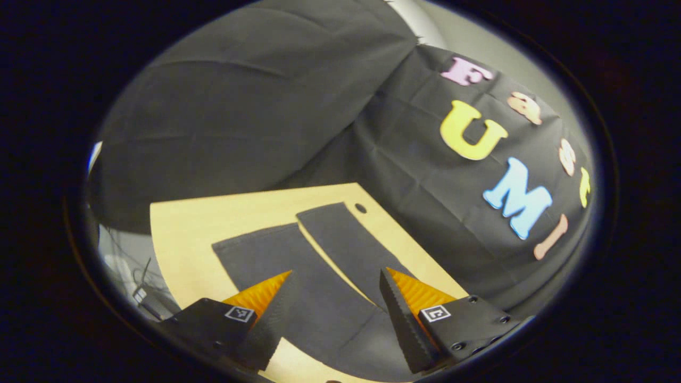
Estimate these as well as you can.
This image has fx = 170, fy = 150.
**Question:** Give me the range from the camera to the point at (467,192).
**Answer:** 25.6in

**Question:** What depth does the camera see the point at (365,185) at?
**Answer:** 43.9in

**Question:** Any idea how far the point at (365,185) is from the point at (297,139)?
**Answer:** 22.4in

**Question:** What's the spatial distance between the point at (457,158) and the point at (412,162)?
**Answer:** 10.6in

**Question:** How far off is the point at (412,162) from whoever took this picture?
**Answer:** 34.9in

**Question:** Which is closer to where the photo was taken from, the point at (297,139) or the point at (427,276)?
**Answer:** the point at (427,276)

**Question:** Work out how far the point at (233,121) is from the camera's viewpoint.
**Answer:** 25.5in

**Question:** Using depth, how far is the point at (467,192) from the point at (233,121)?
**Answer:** 48.2in

